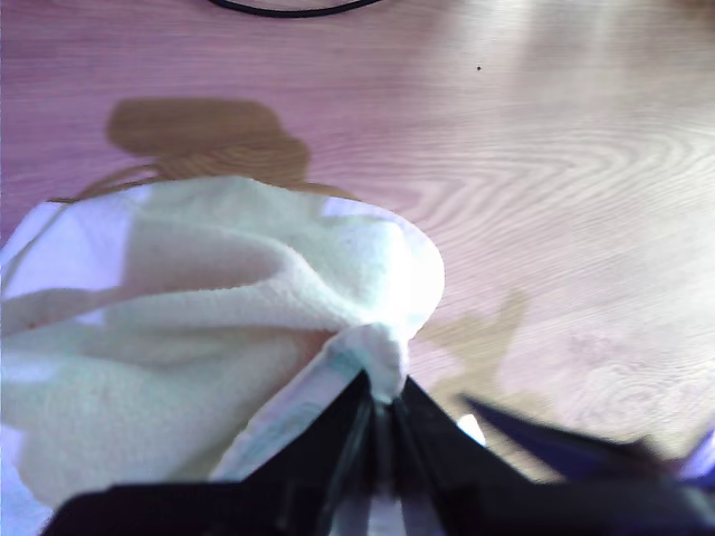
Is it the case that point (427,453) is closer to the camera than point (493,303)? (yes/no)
yes
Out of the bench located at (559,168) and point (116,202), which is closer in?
point (116,202)
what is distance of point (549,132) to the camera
398 mm
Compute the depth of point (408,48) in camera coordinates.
364 mm
